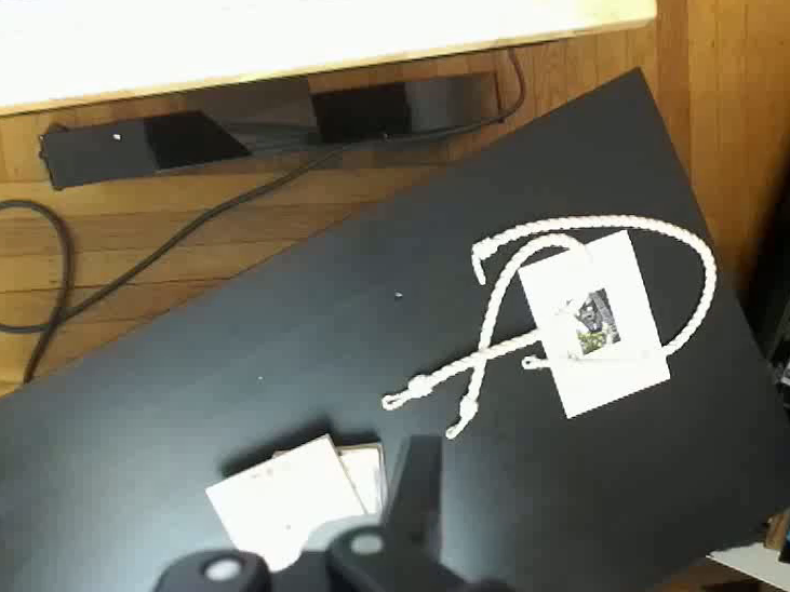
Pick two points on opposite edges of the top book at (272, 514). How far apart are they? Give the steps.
Real span ~ 13.8 cm
Edges: (229, 536), (348, 477)
Span in pixels = sqrt((348 - 229)**2 + (536 - 477)**2) = 133 px
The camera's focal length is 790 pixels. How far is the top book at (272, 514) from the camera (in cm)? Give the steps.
Distance = focal length * real span / span in pixels = 790 * 13.8 / 133 = 82.0 cm
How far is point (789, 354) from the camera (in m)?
1.312
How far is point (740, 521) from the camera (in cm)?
97.2
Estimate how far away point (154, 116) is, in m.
1.061
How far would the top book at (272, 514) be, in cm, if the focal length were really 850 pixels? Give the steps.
Distance = focal length * real span / span in pixels = 850 * 13.8 / 133 = 88.2 cm
